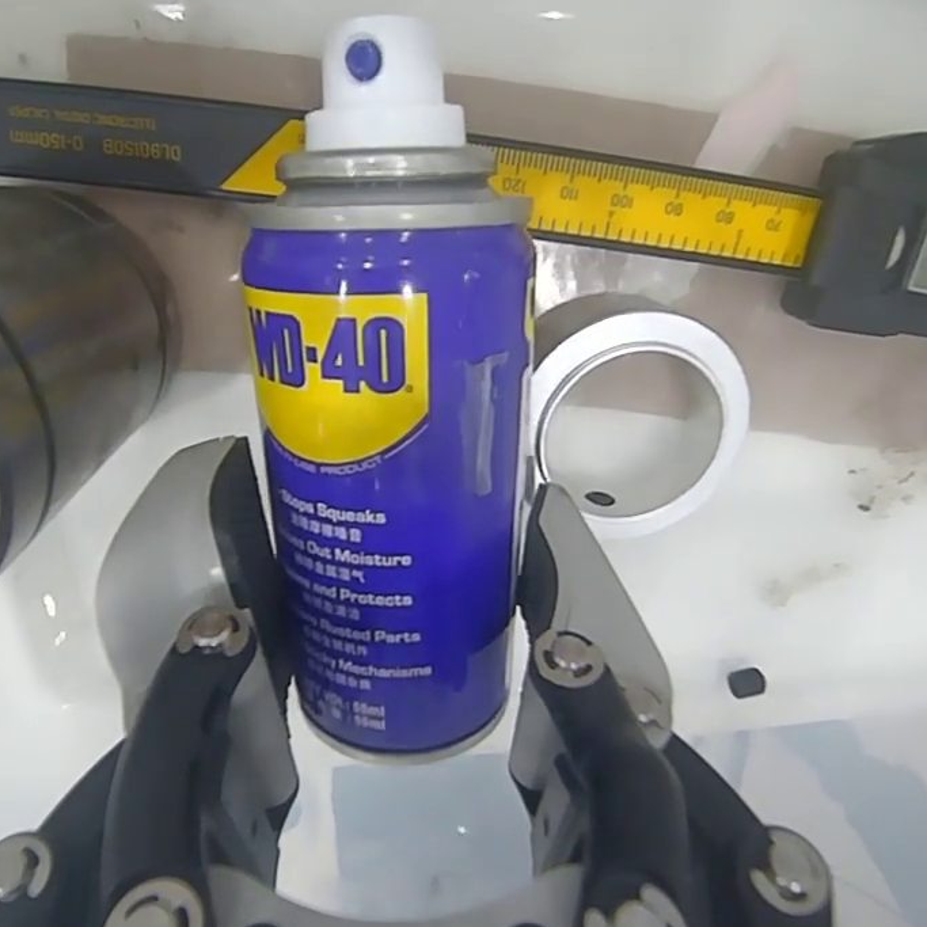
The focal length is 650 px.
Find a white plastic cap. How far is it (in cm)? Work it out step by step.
Pixel: (380, 61)
Endpoints: (382, 15), (385, 148)
Size in pixels = sqrt((385 - 382)^2 + (148 - 15)^2) = 133 px
Physical size ≈ 1.6 cm
Depth = focal length * physical size / size in pixels = 650 * 1.6 / 133 = 7.8 cm
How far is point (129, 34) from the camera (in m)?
0.109
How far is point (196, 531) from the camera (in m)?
0.104
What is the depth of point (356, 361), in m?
0.084
